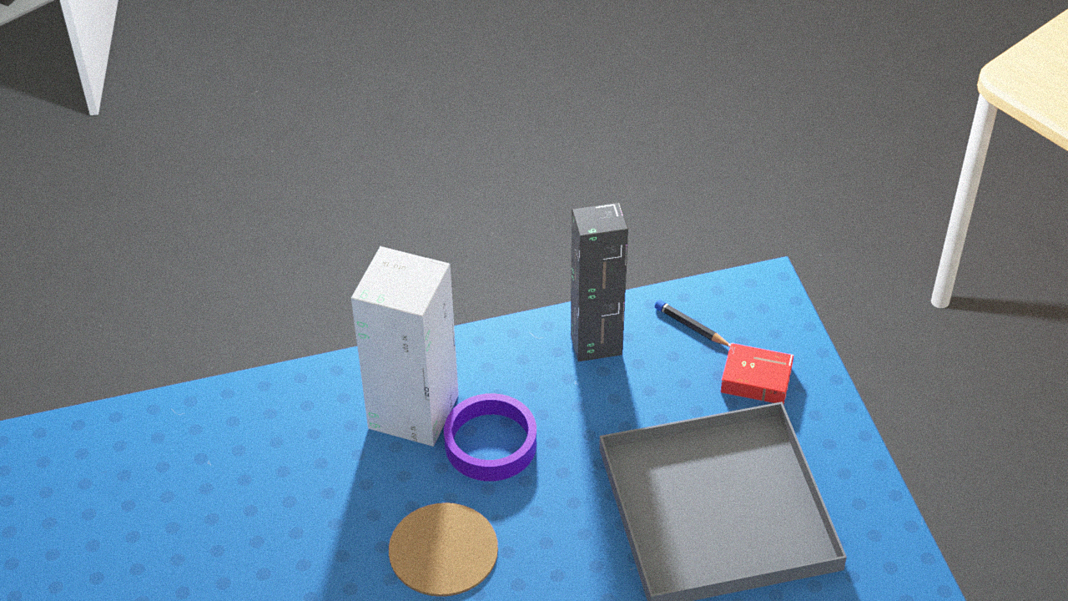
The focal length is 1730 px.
The camera's distance to the tray near (720,504) comes out to 5ft.
The camera's distance to the coaster near (443,549) comes out to 5ft.
The segment joining the tray near (720,504) and point (439,301) has a length of 1ft.
The distance from the camera to the box near (406,345) is 5ft.
Point (280,251) and the coaster near (443,549) are 4ft apart.
